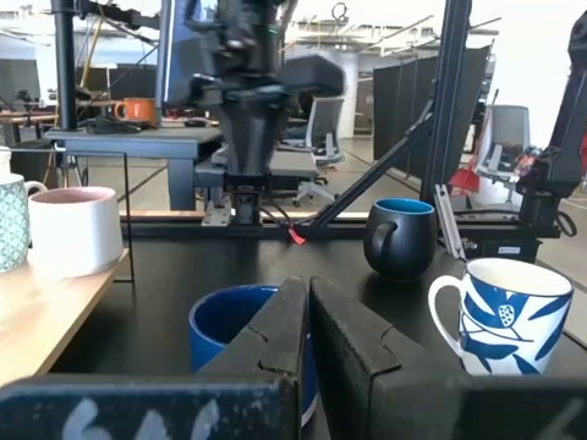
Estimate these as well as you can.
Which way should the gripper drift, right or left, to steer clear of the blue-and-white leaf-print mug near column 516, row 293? Left
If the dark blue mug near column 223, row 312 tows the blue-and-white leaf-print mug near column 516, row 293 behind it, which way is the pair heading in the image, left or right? Left
